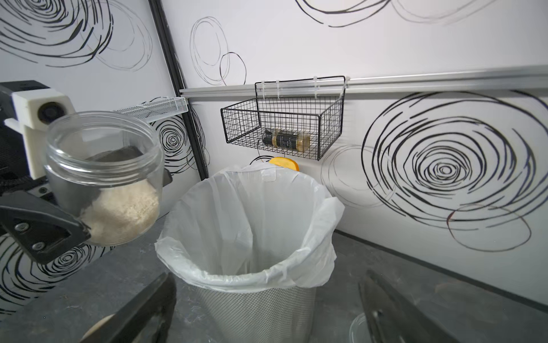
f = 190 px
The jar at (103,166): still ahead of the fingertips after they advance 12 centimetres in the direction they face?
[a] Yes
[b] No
b
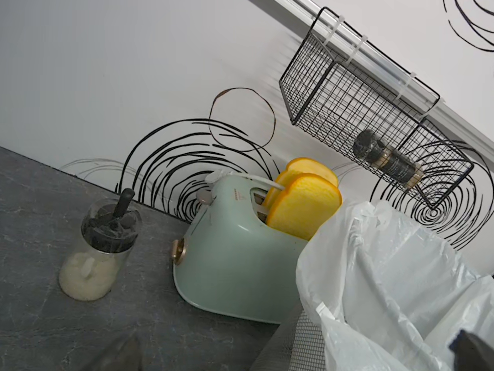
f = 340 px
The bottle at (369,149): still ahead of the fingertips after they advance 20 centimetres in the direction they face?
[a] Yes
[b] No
a
